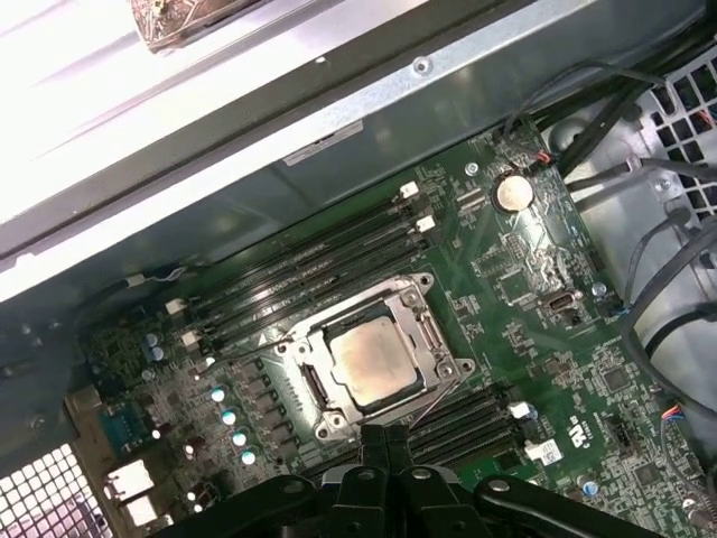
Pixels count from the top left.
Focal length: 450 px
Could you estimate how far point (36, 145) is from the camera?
30cm or so.

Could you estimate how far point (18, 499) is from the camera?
20cm or so.

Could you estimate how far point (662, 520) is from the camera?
26cm or so.

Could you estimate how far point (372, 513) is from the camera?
9cm or so.

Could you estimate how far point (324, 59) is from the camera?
11cm or so.

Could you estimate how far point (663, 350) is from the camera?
27cm or so.

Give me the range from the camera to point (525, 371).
About 26cm.

